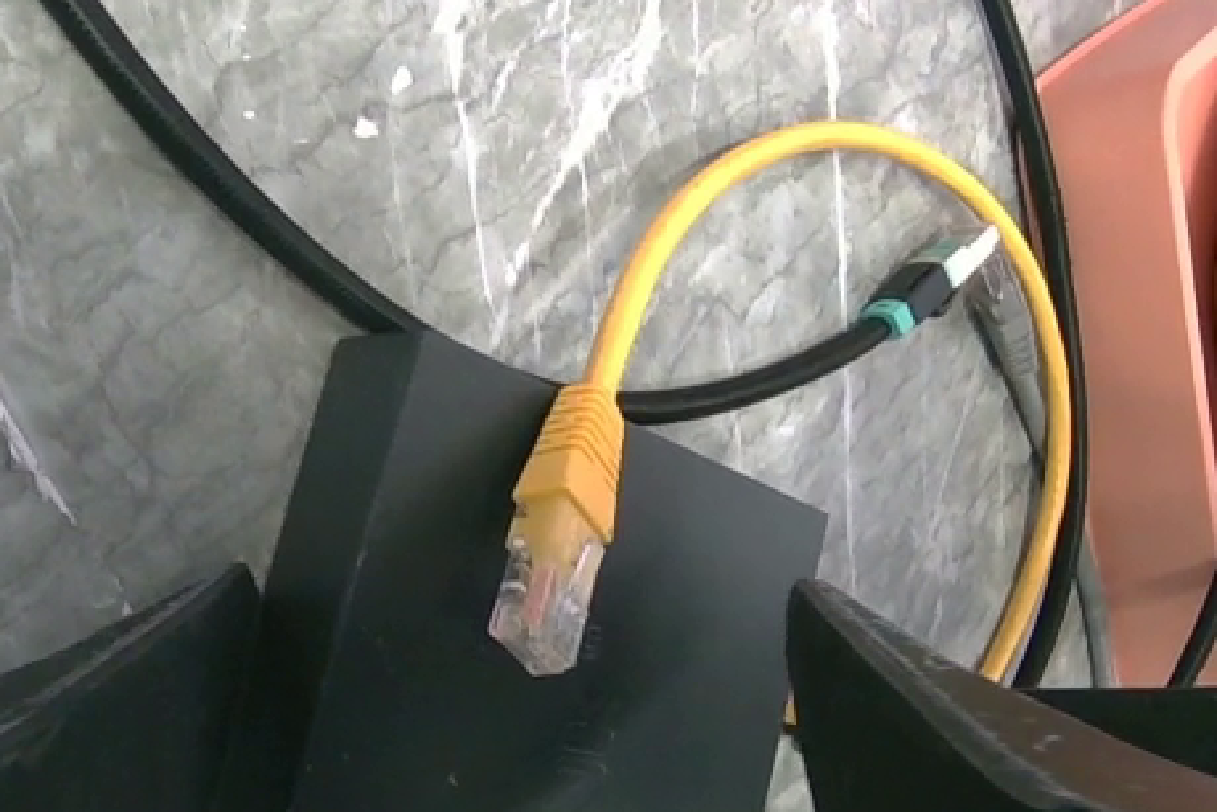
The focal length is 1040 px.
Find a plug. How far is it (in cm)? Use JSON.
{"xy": [570, 482], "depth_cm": 14.0}
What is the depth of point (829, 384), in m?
0.244
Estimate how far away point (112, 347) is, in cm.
14.1
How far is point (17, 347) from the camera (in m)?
0.133
